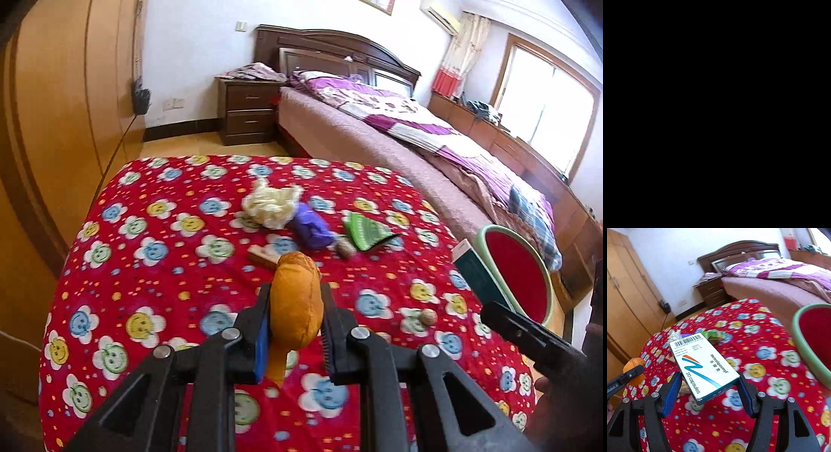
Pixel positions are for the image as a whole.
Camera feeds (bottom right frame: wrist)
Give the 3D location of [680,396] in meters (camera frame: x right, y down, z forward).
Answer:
(-0.077, 0.114, 0.183)

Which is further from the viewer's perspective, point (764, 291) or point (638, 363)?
point (764, 291)

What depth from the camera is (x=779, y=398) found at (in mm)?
121

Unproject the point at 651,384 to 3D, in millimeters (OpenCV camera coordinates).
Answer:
(-188, 124, 235)

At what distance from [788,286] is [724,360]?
864 millimetres

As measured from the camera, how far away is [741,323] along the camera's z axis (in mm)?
288

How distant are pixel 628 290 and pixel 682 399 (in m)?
1.14

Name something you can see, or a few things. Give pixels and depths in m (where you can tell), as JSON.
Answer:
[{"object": "white medicine box", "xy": [703, 364], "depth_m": 0.109}, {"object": "green-rimmed red bin", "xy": [803, 346]}]

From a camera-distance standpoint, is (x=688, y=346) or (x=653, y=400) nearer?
(x=653, y=400)

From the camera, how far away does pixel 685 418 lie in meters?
0.14

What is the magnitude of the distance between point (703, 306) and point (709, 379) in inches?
81.74

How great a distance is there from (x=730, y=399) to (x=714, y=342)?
146 mm

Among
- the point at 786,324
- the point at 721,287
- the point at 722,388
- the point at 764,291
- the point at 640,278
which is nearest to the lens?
the point at 722,388

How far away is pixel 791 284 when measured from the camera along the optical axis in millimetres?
619

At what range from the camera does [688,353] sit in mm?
119

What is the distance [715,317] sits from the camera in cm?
37.1

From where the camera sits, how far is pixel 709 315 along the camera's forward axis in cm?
39.8

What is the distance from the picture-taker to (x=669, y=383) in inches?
3.32
